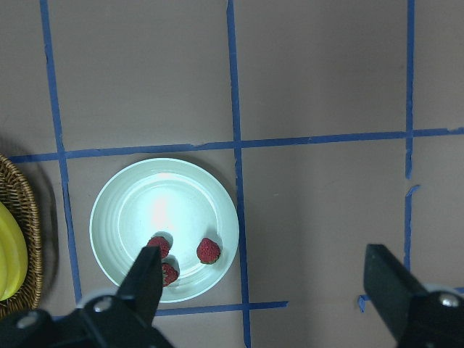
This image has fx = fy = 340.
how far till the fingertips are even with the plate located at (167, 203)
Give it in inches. 11.6 in.
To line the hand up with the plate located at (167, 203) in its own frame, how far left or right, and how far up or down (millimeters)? Left by 114 mm, then down by 65 mm.
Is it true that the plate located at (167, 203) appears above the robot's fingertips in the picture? Yes.
